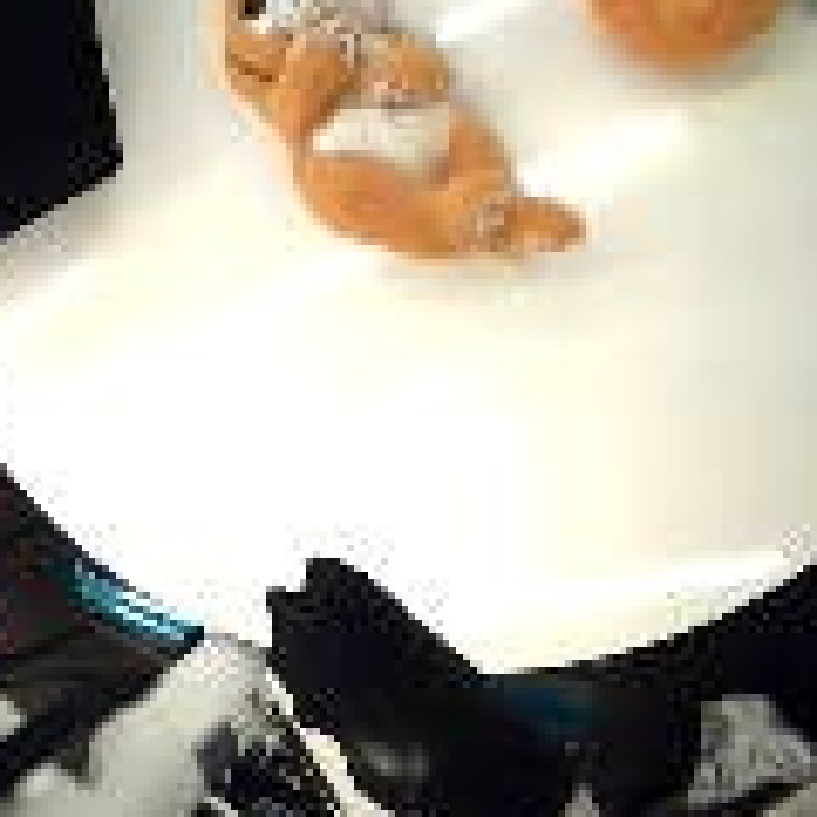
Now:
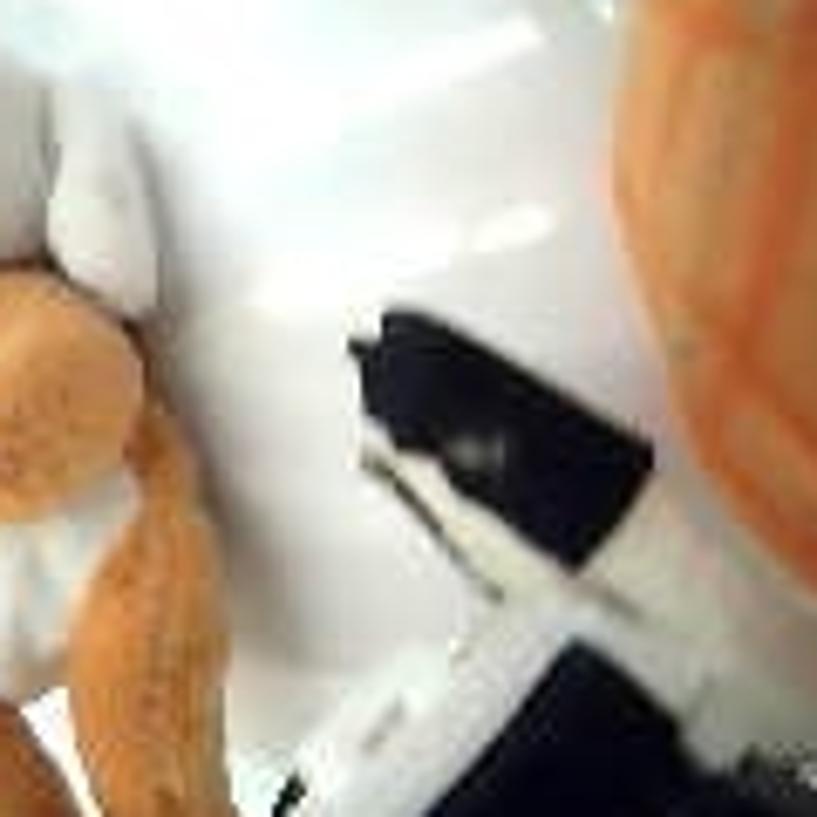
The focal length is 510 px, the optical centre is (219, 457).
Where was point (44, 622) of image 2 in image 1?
[435, 141]
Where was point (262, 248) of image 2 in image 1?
[472, 39]
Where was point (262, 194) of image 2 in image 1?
[468, 22]
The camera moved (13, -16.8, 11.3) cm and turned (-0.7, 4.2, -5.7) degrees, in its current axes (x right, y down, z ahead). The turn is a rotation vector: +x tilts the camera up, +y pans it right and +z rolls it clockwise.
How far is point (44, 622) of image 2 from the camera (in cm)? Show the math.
Match in image 1: (435, 141)
Lens distortion: too large to triangulate
Depth ≈ 9.1 cm
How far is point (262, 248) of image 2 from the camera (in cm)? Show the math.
Match in image 1: (472, 39)
Lens distortion: too large to triangulate
Depth ≈ 9.6 cm
